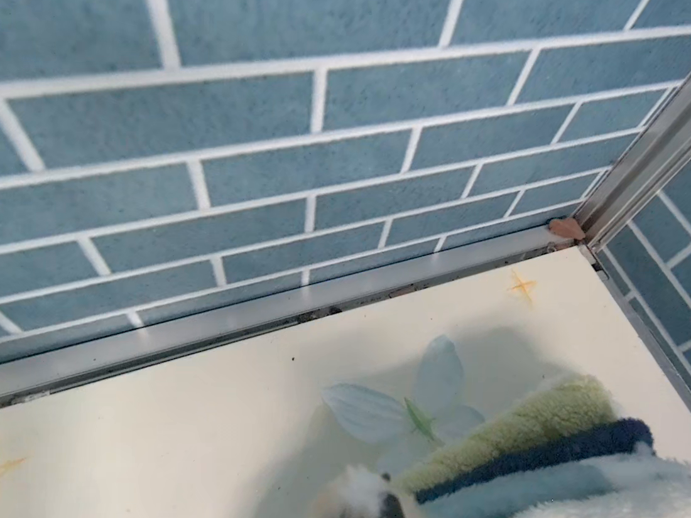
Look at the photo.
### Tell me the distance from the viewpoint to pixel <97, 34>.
~15cm

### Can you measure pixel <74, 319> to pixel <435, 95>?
~26cm

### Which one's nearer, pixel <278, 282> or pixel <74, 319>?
pixel <74, 319>

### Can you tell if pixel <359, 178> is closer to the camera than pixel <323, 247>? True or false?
true

